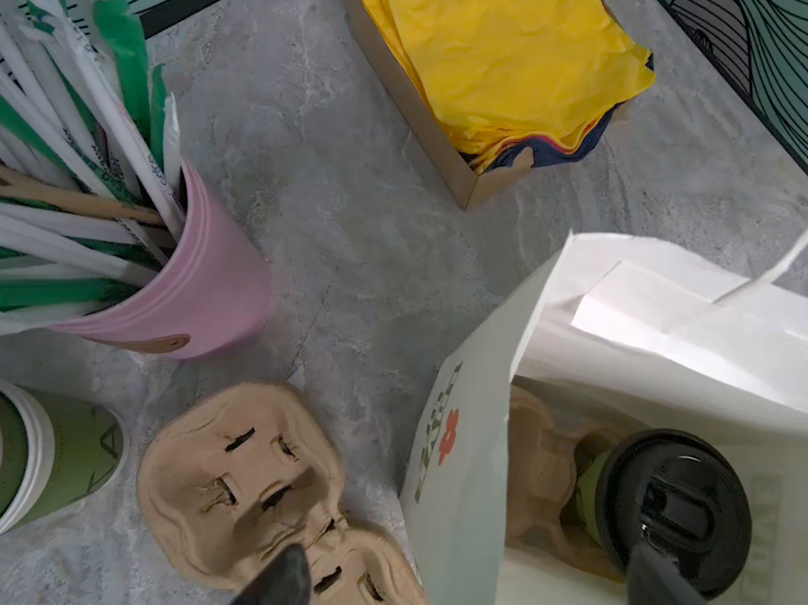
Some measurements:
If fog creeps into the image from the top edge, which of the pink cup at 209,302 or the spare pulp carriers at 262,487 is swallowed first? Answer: the pink cup
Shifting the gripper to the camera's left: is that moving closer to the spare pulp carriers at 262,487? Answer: yes
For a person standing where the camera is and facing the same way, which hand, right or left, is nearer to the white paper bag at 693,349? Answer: right
